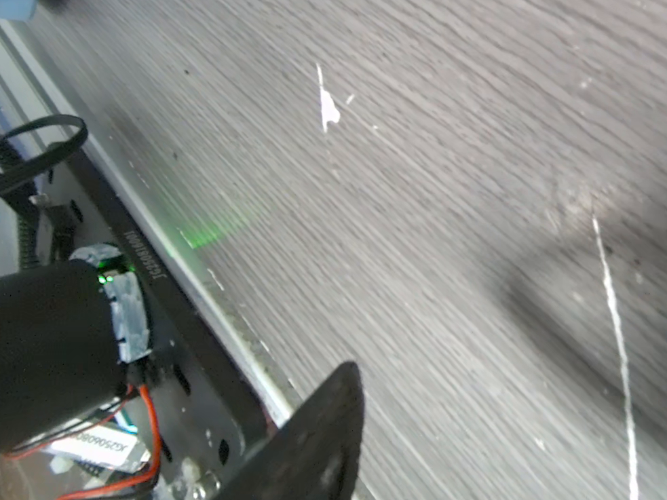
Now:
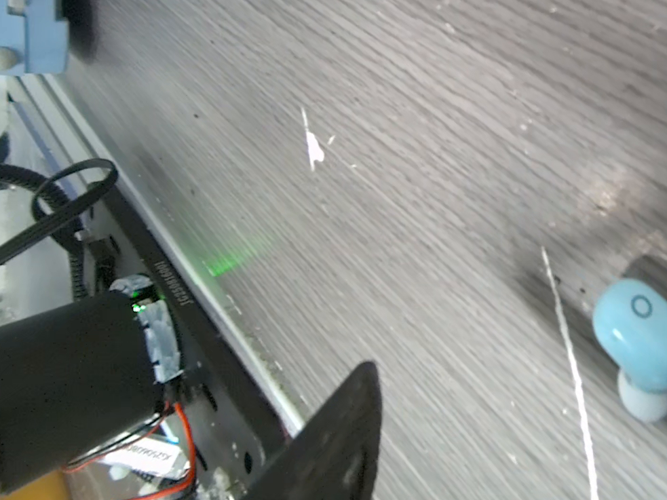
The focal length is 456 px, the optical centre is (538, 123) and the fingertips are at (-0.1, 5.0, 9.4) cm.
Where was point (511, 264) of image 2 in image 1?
[555, 233]
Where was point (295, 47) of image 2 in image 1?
out of view
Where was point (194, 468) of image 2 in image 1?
[156, 459]
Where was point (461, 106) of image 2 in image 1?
[508, 63]
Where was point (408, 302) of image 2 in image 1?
[429, 275]
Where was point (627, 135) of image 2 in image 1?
out of view
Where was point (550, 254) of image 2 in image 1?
[602, 222]
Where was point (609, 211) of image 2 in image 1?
out of view
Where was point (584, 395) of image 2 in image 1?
[630, 374]
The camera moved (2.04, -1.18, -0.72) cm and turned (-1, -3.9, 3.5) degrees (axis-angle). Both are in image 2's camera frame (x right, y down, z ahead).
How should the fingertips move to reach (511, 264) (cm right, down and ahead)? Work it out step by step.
Match in image 1: (555, 233)
Lens distortion: small
Corrected for the turn = (555, 233) rotated by (1, 3.9, -3.5) degrees = (593, 223)
Shift in x = 593 - 511 = 82 px
Pixels from centre = 593 - 538 = 55 px
Depth = (focal length · move right - pixels from centre · move ahead) / shift = (456 · 2.04 - 55 · (-0.72)) / 82 = (930.24 - (-39.6)) / 82 = 969.84 / 82 = 11.8 cm
Right of the camera ≈ -0.7 cm
Down from the camera ≈ 3.4 cm
From the fingertips = (right, down, depth) - fingertips = (-0.7, 3.4, 11.8) - (-0.1, 5.0, 9.4) = (-0.6, -1.6, 2.4) cm
Would closing now pinch that exact spot? no
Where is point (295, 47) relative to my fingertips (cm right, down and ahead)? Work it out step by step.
Match in image 1: out of view, so can't triangulate
Depth ≈ 16.2 cm
Right of the camera ≈ -8.6 cm
Down from the camera ≈ -2.5 cm
From the fingertips = (right, down, depth) - fingertips = (-8.6, -2.5, 16.2) - (-0.1, 5.0, 9.4) = (-8.5, -7.5, 6.8) cm
Would closing now pinch that exact spot? no
